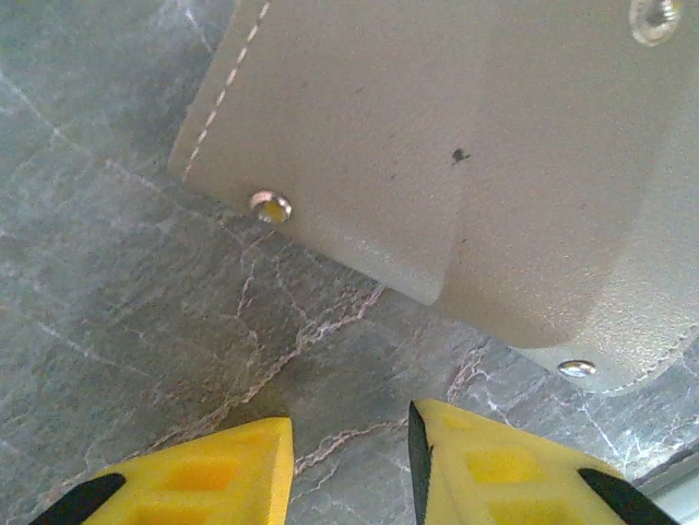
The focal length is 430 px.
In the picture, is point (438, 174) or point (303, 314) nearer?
point (438, 174)

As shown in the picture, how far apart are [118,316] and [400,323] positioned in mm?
56

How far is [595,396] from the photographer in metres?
0.117

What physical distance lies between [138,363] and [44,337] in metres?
0.016

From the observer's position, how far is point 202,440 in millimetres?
76

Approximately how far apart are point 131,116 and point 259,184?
2.5 cm

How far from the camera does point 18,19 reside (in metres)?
0.062

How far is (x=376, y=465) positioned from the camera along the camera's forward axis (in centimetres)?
10.4

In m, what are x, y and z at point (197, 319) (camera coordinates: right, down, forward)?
(-0.028, 0.011, 0.082)

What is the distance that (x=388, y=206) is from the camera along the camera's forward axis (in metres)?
0.068

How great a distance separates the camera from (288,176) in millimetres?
65

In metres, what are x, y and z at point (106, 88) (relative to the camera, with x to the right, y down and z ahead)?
(-0.037, -0.028, 0.067)

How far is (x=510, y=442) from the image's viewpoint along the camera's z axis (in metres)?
0.071

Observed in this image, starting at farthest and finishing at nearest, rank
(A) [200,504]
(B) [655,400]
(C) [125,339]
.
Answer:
1. (B) [655,400]
2. (C) [125,339]
3. (A) [200,504]

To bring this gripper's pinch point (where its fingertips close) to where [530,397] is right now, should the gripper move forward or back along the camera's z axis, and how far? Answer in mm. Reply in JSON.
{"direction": "forward", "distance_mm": 17}

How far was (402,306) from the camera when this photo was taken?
92 mm

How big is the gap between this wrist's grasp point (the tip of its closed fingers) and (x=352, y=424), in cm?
0.5

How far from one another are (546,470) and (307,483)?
0.189 ft

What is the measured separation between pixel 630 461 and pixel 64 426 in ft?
0.499

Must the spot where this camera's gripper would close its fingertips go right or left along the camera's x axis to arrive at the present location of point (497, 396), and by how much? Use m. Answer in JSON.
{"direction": "right", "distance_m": 0.037}

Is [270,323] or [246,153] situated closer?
[246,153]

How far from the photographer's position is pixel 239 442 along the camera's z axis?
0.245 feet

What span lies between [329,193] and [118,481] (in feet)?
0.176

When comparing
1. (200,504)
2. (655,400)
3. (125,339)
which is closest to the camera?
(200,504)

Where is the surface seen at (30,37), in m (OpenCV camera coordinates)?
(-0.046, -0.033, 0.063)

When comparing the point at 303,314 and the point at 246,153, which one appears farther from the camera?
the point at 303,314

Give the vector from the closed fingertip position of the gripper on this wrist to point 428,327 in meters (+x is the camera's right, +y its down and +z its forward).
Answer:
(0.018, -0.020, 0.002)
